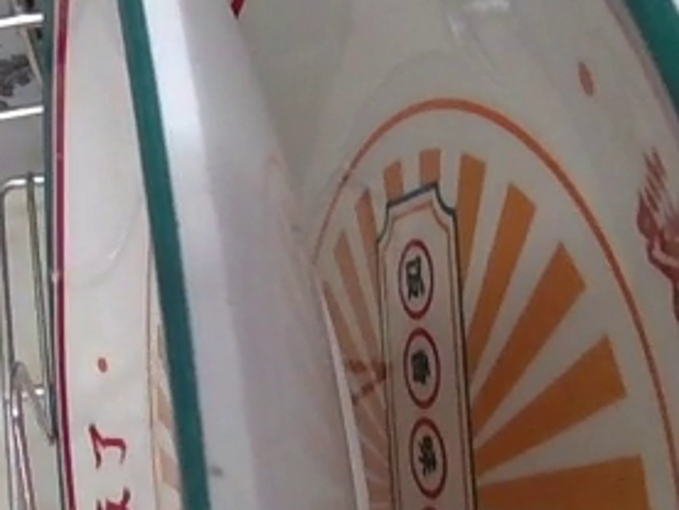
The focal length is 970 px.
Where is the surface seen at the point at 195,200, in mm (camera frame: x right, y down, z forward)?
(-9, -3, 60)

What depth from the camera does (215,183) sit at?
61 millimetres

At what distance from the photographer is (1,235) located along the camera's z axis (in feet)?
0.938

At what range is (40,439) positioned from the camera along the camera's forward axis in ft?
0.858

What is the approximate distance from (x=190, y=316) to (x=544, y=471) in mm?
74

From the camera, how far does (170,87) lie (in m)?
0.062

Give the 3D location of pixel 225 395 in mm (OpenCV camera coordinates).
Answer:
(-7, 8, 56)

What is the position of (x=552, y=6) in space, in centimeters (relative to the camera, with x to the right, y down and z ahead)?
(2.1, -2.4, 9.7)

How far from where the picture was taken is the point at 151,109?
62mm

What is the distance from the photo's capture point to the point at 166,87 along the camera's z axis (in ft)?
0.205

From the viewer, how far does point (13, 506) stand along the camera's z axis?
25.2 cm

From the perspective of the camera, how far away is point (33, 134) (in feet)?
0.884

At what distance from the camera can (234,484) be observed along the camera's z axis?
5.5 cm
